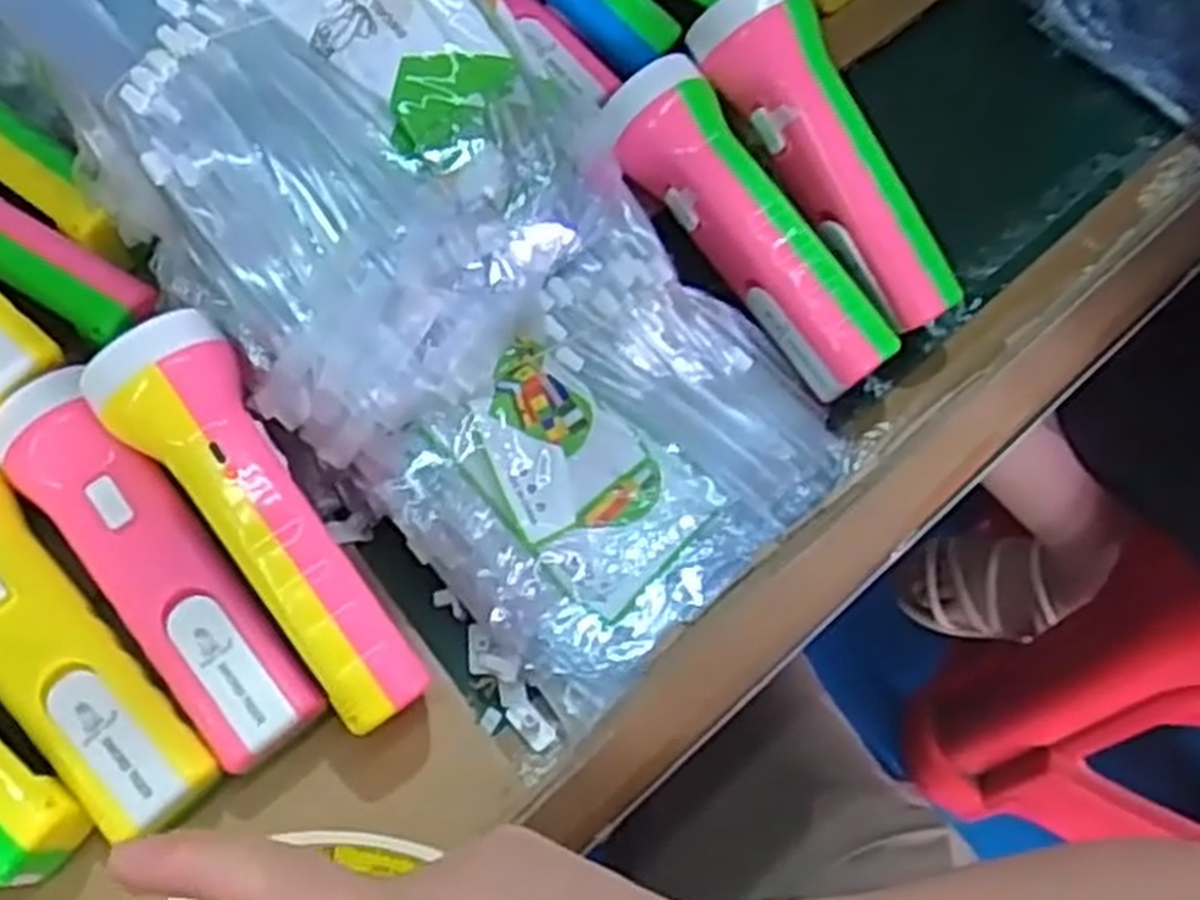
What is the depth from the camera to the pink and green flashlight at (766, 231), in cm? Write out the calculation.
Edge pixels: (629, 79), (857, 385)
Physical size across the line of sight ≈ 16.4 cm
Size in pixels = √((857 − 629)² + (385 − 79)²) = 382 px
Focal length ≈ 1060 px
Depth = focal length × physical size ÷ size in pixels = 1060 × 16.4 ÷ 382 = 45.5 cm
